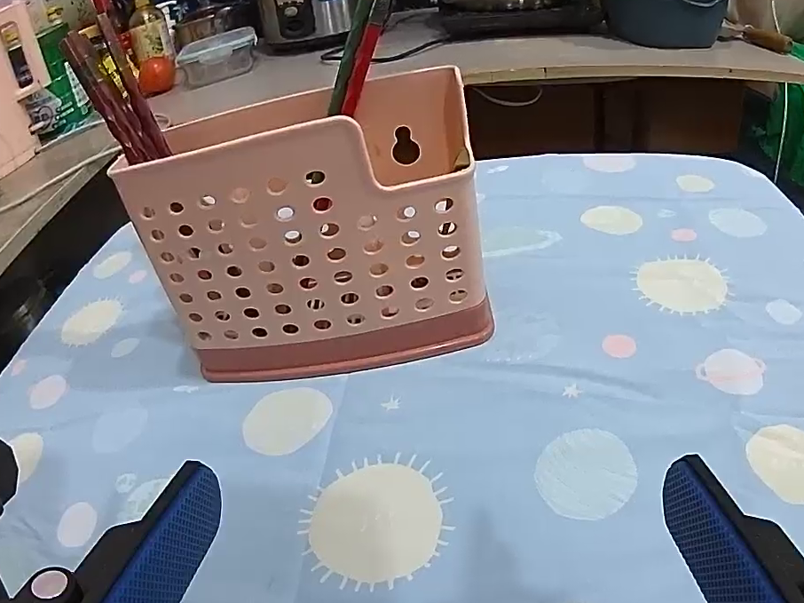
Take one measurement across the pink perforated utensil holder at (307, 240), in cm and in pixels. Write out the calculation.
True size ≈ 15.9 cm
Edges: (280, 99), (334, 372)
Size in pixels = √((334 − 280)² + (372 − 99)²) = 278 px
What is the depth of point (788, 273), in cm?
33.2
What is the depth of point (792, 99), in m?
0.80
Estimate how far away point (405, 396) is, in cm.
29.4
